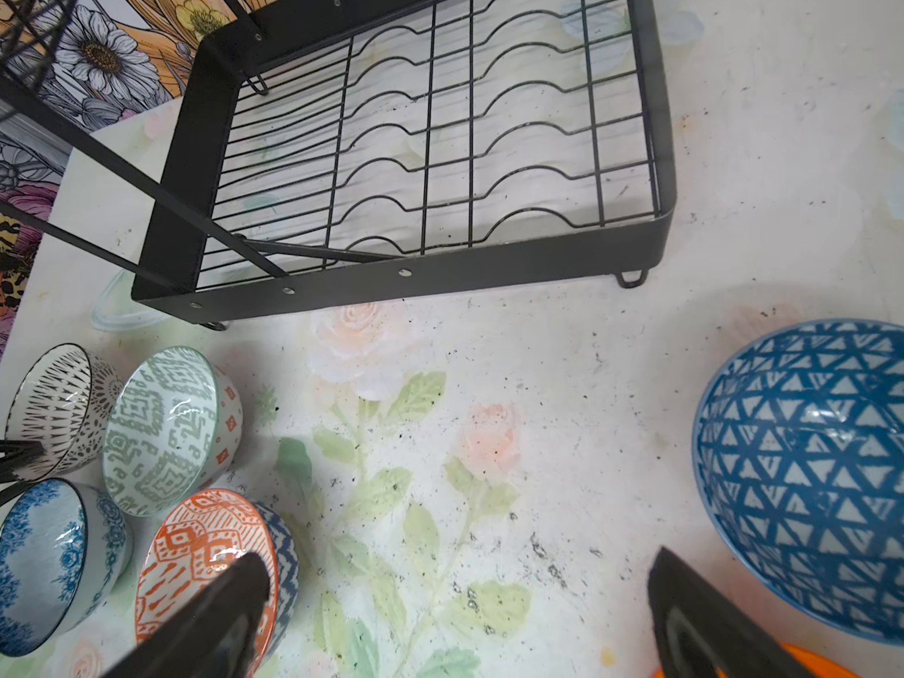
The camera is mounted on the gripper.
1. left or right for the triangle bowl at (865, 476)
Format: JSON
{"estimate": "right"}
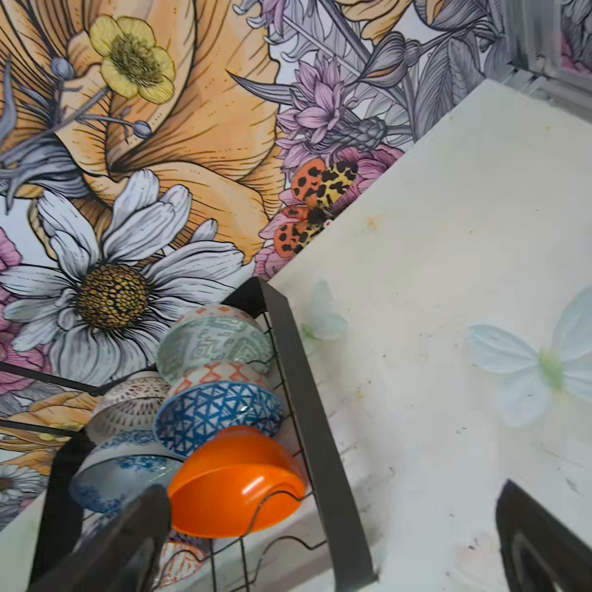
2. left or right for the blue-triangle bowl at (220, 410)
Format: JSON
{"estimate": "left"}
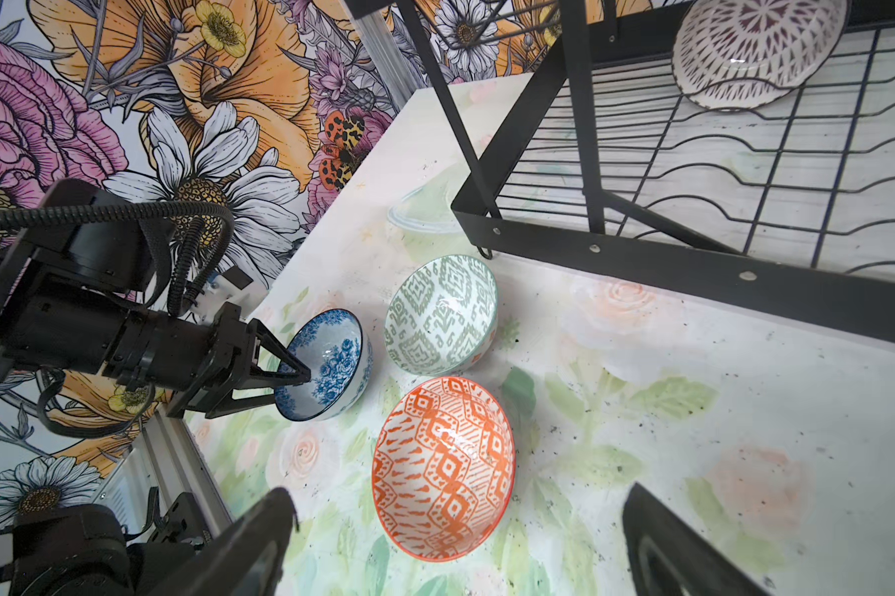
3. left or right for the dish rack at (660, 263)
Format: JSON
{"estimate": "right"}
